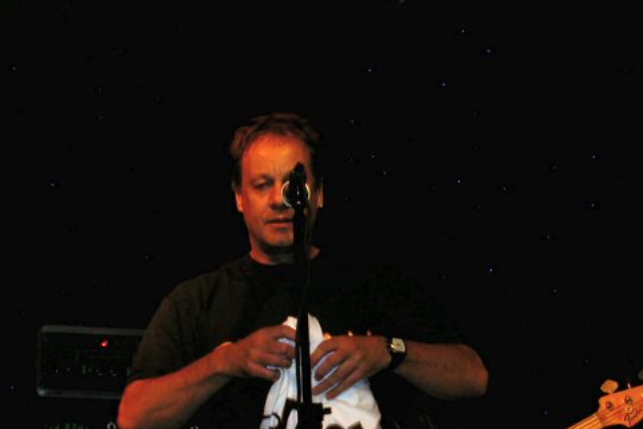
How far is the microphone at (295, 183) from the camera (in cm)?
397.0
